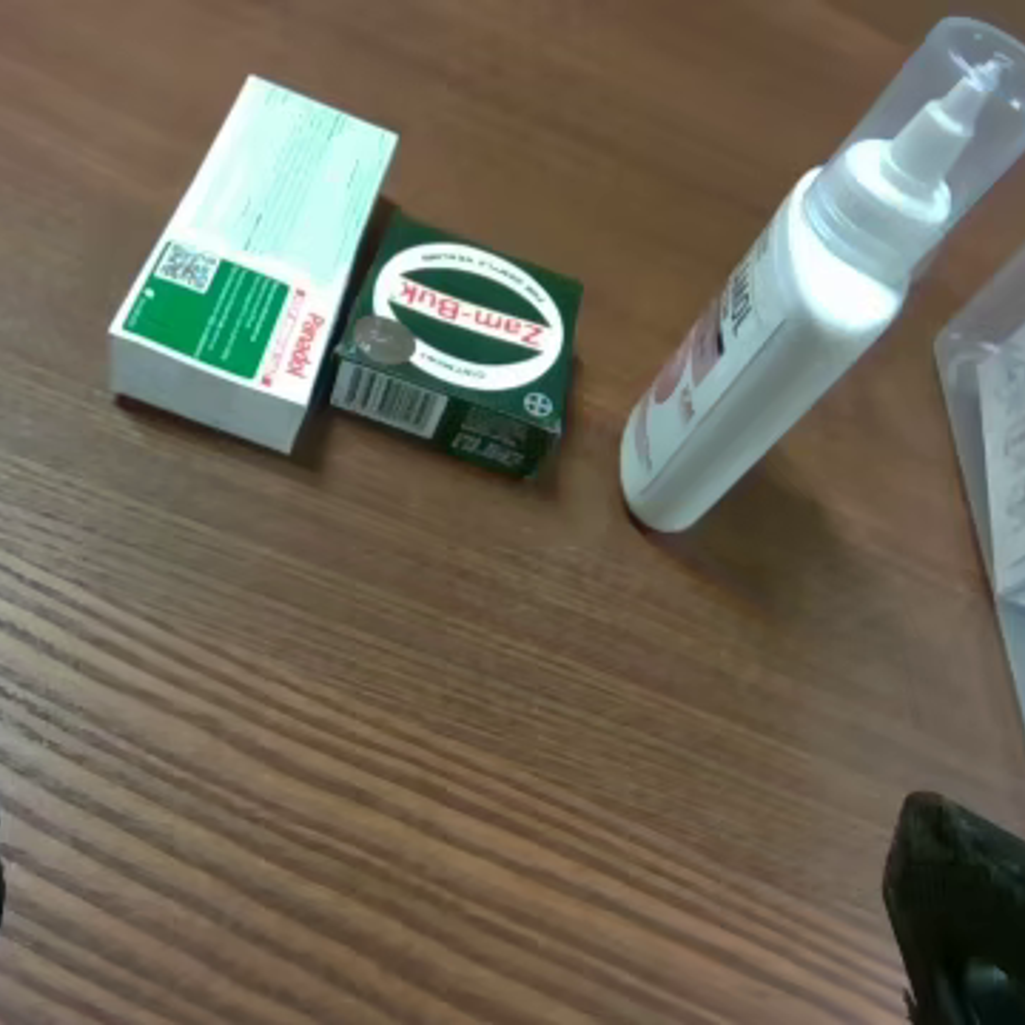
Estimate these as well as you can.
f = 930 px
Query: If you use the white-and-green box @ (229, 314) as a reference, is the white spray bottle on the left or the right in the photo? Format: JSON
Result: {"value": "right"}
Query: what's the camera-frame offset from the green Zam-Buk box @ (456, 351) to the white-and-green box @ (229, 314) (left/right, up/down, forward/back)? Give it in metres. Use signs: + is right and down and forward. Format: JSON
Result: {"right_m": -0.058, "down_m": -0.006, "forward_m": -0.019}
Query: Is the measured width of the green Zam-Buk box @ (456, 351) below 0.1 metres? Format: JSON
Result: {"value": true}
